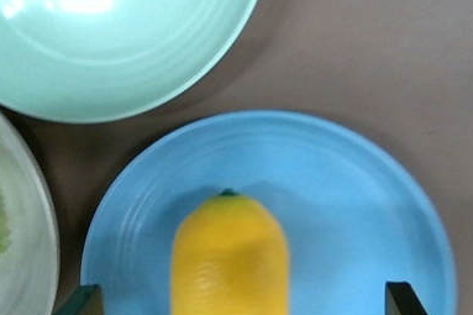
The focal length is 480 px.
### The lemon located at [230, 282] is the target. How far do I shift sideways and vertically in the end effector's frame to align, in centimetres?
Go 1.0 centimetres left and 2.2 centimetres down.

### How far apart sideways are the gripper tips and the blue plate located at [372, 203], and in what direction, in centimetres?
Just about 6.3 centimetres right.

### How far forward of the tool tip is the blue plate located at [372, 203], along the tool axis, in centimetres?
Estimated 9.1 centimetres.

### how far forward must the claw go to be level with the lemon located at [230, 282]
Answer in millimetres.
53 millimetres along the approach axis.

